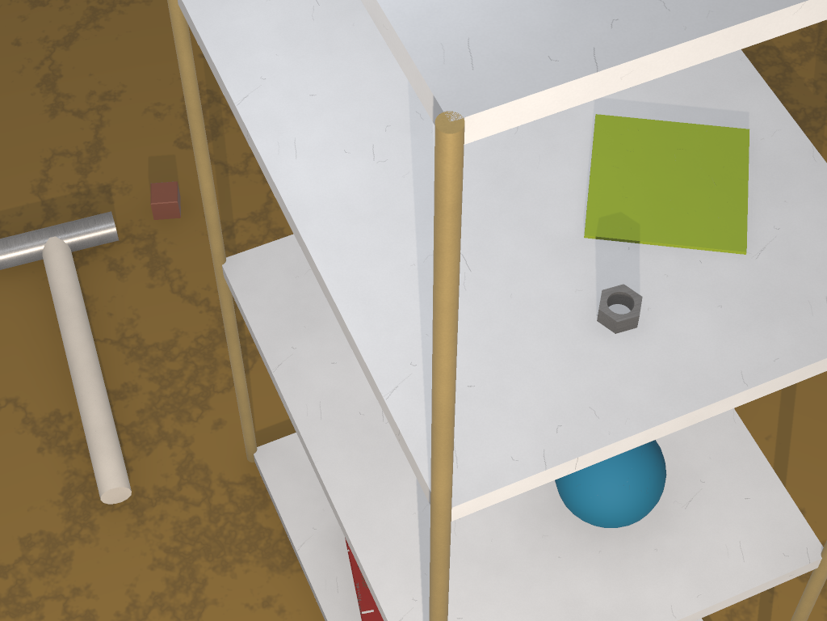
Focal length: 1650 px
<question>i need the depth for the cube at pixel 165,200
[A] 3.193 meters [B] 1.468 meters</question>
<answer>[B]</answer>
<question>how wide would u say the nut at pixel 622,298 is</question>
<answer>0.019 meters</answer>
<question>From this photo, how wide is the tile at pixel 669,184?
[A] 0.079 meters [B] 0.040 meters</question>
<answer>[A]</answer>
